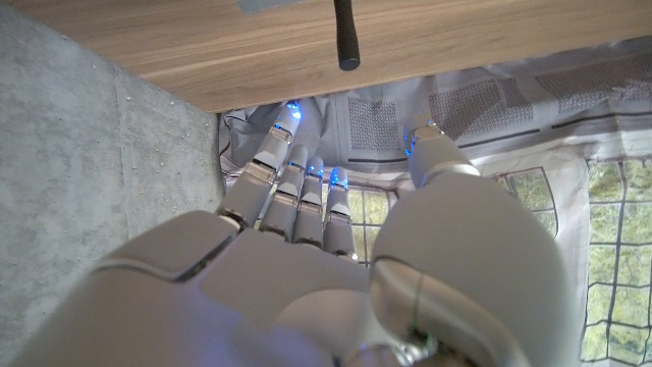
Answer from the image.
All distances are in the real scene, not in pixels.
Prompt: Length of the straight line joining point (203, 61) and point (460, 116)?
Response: Approximately 18.7 in.

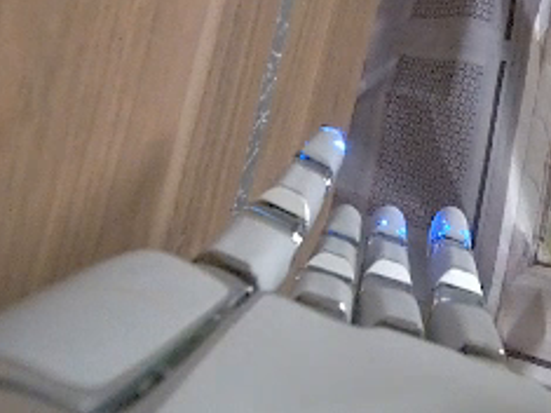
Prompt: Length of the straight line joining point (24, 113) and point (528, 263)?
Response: Approximately 18.2 in.

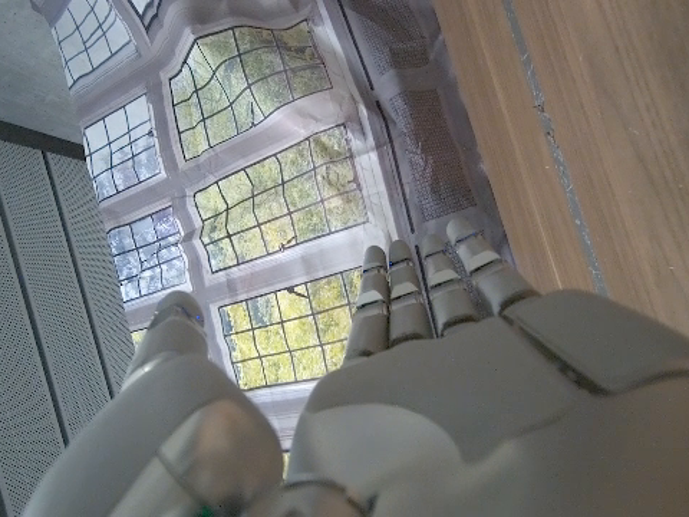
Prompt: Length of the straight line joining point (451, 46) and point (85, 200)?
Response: Approximately 66.1 in.

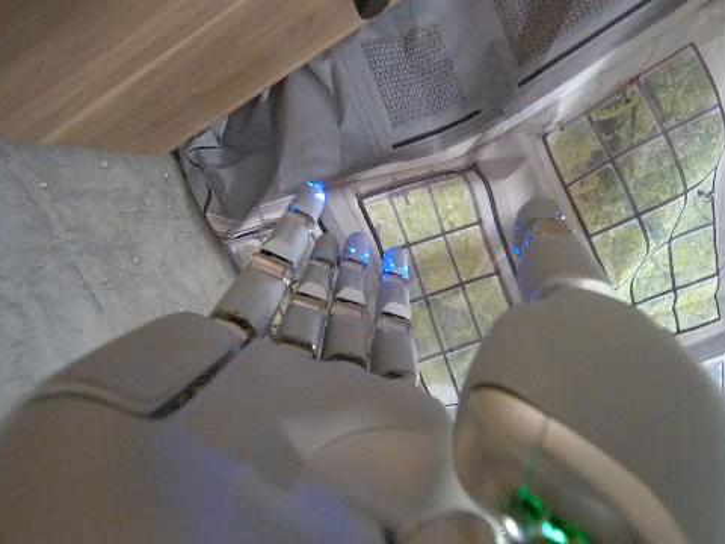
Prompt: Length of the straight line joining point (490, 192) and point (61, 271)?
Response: Approximately 18.9 in.

